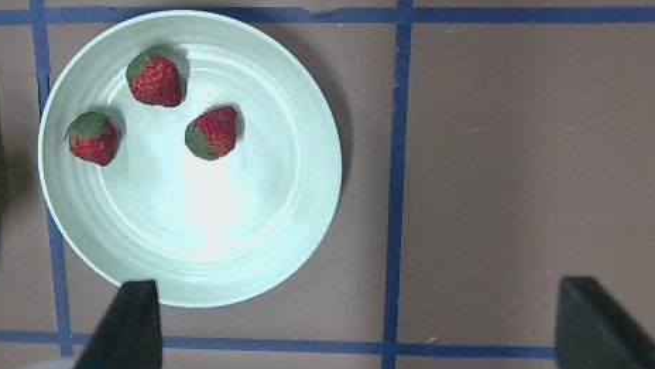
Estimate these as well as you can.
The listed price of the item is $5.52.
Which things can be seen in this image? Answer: Strawberries, a plate, strips of blue tape, a brown surface and dark gripper fingers can be seen.
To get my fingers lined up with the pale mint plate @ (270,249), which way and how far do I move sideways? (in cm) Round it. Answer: Left by 4 cm
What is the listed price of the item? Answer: The listed price of the item is $5.52.
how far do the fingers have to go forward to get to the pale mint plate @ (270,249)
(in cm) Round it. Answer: Approximately 28 cm
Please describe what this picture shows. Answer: The picture shows a pale green plate holding three strawberries on a brown surface marked with blue tape, with dark gripper fingers at the lower edge.
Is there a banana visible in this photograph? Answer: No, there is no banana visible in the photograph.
